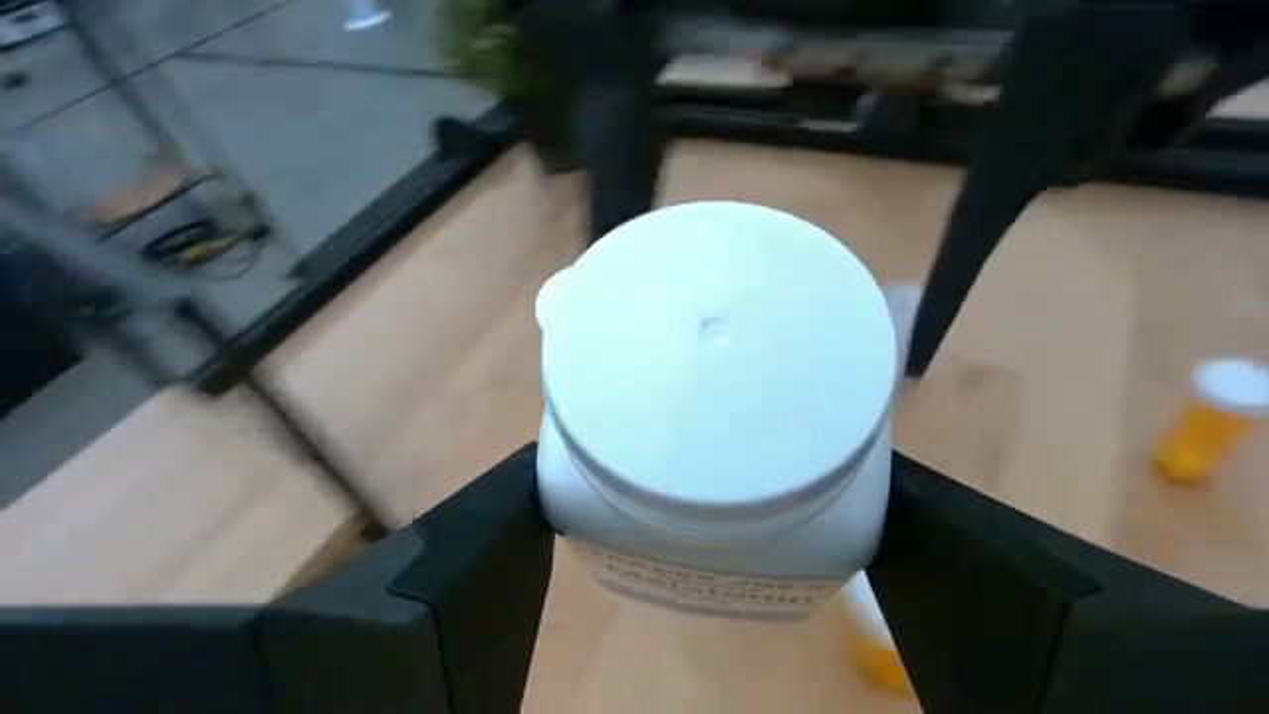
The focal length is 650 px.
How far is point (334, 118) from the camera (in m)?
3.020
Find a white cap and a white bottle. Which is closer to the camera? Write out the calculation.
White cap: pixel (1232, 379), depth ≈ 26.4 cm
White bottle: pixel (720, 359), depth ≈ 7.3 cm
Depths: 7.3 < 26.4
Closer to the camera: white bottle
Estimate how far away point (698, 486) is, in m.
0.067
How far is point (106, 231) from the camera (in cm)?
224.2
